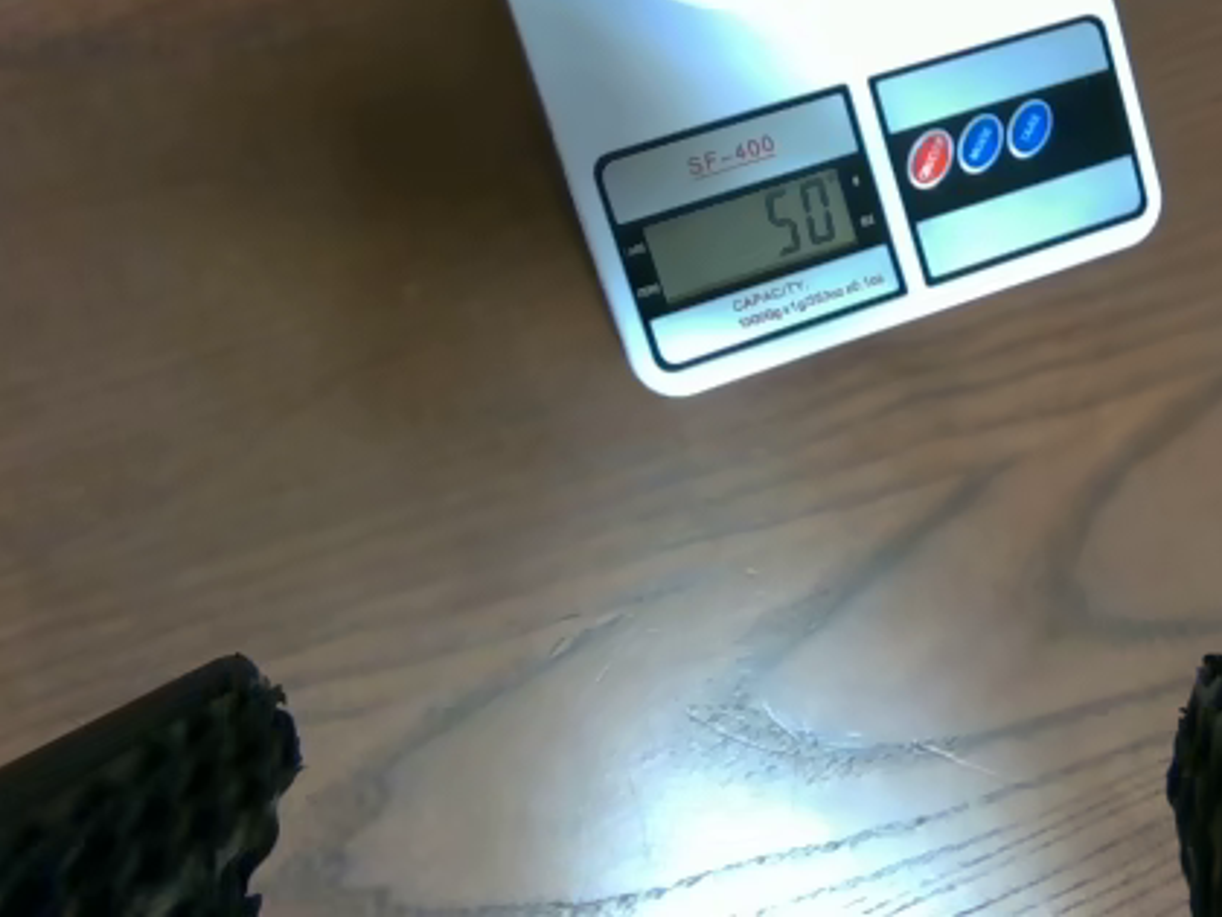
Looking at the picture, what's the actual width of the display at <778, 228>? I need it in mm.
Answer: It's about 20 millimeters across.
